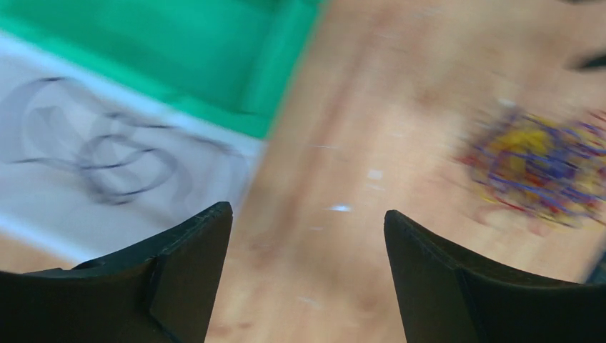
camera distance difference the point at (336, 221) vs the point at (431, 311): 19 centimetres.
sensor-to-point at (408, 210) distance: 27 centimetres.
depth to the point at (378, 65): 26 centimetres.
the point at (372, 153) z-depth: 27 centimetres.
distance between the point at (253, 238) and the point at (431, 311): 21 centimetres.
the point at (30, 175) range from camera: 25 centimetres.
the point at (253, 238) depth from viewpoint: 28 centimetres.
